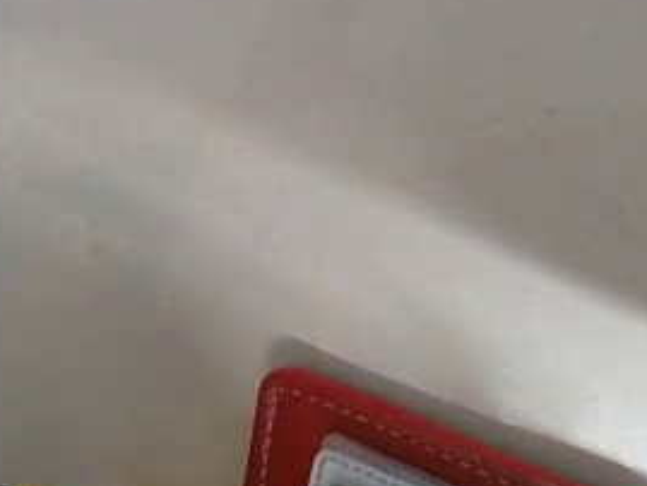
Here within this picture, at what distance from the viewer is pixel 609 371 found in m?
0.132

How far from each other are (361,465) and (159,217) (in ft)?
0.180

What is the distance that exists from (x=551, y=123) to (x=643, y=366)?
0.116ft

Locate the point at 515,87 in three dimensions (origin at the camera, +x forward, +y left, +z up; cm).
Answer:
(13.2, -2.6, 2.1)

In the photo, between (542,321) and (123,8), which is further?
(123,8)

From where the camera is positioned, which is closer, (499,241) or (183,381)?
(499,241)

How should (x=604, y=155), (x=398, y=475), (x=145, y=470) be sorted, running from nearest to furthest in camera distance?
1. (x=604, y=155)
2. (x=398, y=475)
3. (x=145, y=470)

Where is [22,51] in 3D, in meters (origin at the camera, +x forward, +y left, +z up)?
(0.172, 0.055, 0.035)

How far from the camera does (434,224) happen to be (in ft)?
0.463

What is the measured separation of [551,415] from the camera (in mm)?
137

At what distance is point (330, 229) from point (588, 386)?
0.045 meters

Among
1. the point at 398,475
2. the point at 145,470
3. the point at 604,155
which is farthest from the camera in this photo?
the point at 145,470

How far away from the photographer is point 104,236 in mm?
171

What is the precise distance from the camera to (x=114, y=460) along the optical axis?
18.0 cm

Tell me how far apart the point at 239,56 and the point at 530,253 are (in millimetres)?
55

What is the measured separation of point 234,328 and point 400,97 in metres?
0.049

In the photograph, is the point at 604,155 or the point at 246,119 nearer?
the point at 604,155

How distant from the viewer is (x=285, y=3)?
0.479 ft

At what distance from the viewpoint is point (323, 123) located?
147 millimetres

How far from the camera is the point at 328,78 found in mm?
145

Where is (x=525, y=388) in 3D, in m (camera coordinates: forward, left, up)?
(0.139, -0.029, -0.021)

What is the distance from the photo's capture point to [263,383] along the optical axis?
0.520ft

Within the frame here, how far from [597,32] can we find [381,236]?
42mm
